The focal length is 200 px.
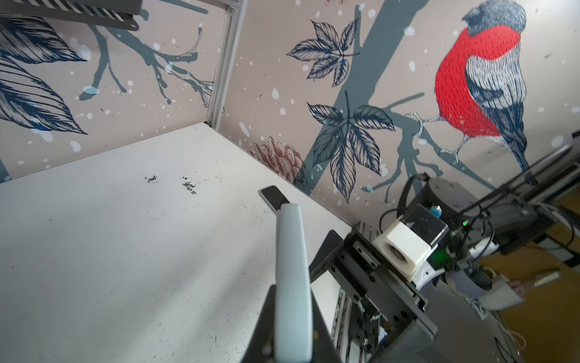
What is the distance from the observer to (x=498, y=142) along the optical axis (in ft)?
1.758

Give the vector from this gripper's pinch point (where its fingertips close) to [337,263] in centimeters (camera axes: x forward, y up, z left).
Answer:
(17.7, -5.6, -6.5)

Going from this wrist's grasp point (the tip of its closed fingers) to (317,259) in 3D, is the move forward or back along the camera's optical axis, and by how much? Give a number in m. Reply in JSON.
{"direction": "forward", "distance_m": 0.137}

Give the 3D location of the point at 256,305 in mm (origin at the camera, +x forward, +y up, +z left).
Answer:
(428, -252, 67)

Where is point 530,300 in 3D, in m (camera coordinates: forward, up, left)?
(0.729, -0.413, -0.863)

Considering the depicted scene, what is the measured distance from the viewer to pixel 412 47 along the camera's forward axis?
1.707ft

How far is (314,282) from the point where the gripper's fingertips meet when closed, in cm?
48.3

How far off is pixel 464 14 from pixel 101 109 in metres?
0.882

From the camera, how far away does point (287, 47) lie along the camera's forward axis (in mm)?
648

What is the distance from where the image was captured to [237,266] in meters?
0.470

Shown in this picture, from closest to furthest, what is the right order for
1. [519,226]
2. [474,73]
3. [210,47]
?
[519,226], [474,73], [210,47]

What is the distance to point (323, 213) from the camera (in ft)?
2.418

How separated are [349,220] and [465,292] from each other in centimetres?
44.7

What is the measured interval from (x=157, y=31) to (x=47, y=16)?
31.2 centimetres

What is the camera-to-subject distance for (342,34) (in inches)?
22.46

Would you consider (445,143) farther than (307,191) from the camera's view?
No

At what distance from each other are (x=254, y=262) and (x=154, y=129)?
51.7cm

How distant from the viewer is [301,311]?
2.57 inches

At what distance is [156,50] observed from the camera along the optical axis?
54.3cm

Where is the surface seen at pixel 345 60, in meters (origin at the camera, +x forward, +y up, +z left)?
(0.595, 0.315, -0.164)

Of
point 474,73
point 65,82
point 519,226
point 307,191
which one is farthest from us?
point 307,191

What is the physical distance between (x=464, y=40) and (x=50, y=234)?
0.938 m

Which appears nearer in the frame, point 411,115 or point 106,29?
point 106,29

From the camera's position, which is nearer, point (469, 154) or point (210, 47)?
point (469, 154)

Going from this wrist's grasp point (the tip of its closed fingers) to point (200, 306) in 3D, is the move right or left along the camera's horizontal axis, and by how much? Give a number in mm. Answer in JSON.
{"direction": "left", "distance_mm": 166}

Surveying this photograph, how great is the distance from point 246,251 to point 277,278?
465mm

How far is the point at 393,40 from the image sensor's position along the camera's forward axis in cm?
53.0
